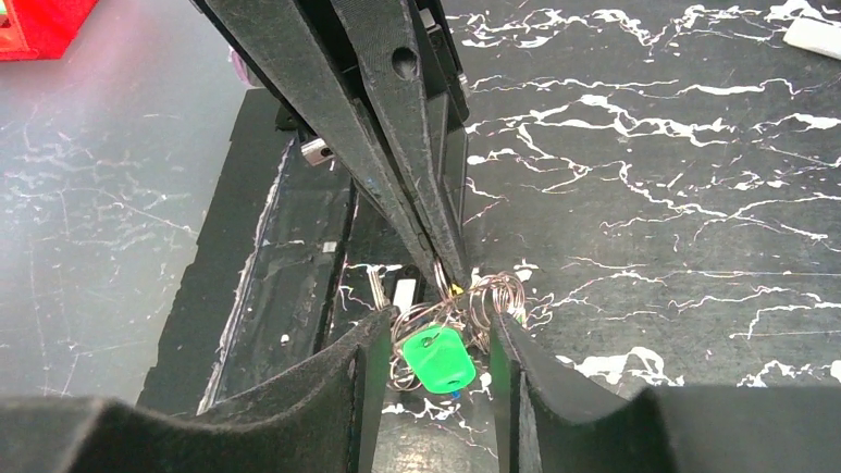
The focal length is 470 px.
The green-tagged key near x=436, y=358 appears at a camera distance of 17.3 centimetres.
